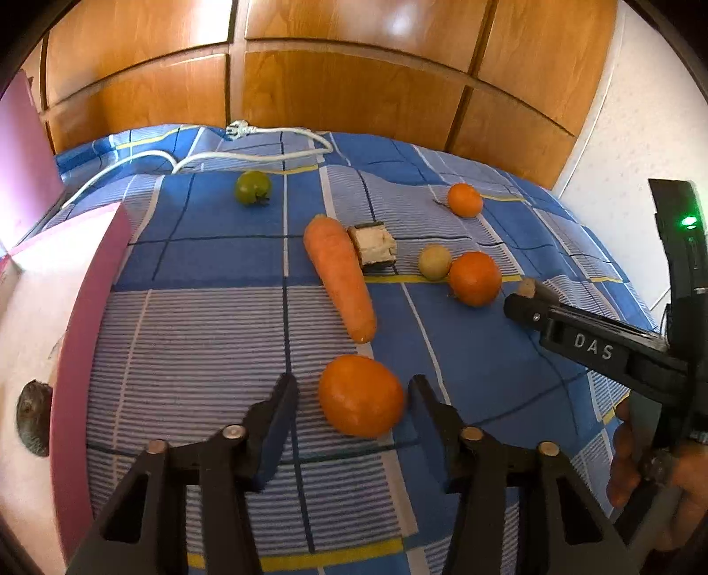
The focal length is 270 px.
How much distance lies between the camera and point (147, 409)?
0.323 ft

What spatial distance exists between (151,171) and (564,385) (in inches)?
17.96

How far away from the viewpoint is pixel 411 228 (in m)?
0.23

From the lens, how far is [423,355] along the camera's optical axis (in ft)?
0.49

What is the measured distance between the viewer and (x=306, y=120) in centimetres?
35.1

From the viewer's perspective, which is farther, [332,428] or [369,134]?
[369,134]

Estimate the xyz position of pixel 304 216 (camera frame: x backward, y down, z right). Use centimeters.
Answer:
(-21.6, -7.6, -3.9)

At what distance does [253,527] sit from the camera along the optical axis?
78 mm

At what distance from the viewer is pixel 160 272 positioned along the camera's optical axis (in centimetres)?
15.3

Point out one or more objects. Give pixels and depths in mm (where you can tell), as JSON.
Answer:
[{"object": "wooden wardrobe", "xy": [354, 80], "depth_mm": 308}, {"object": "carrot", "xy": [340, 275], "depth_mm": 154}, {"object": "green tomato", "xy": [252, 187], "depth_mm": 202}, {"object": "white power cable", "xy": [248, 157]}, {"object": "pale round fruit", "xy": [435, 262], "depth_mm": 183}, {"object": "cut chunk", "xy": [373, 246], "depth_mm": 171}]

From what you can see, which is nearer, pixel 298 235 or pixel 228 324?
pixel 228 324

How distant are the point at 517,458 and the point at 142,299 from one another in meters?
0.20

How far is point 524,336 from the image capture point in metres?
0.17

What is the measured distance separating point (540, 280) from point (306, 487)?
267mm

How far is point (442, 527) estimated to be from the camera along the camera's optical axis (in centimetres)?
8.7

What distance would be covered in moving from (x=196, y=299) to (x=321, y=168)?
0.632 feet

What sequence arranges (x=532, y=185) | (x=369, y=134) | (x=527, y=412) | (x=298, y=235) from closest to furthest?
1. (x=527, y=412)
2. (x=298, y=235)
3. (x=369, y=134)
4. (x=532, y=185)

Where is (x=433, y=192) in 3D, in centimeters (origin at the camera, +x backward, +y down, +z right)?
(-28.7, -13.6, 9.6)
